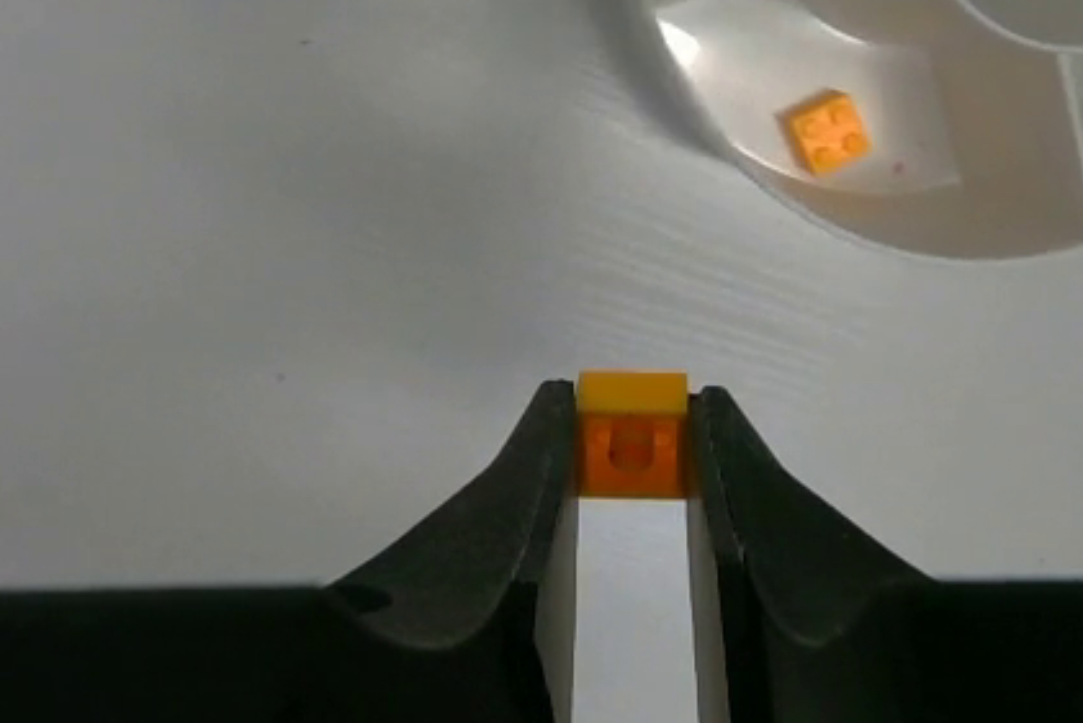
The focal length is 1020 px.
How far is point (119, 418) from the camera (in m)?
0.285
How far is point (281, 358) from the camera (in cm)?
28.7
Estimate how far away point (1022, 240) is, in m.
0.209
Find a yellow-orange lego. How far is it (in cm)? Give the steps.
Pixel: (827, 129)
Edges: (793, 148), (861, 117)
Apparent span = √((861 − 793)² + (148 − 117)²) = 75 px
Real span ≈ 1.9 cm
Distance from the camera = focal length × real span ÷ apparent span = 1020 × 1.9 ÷ 75 = 25.8 cm
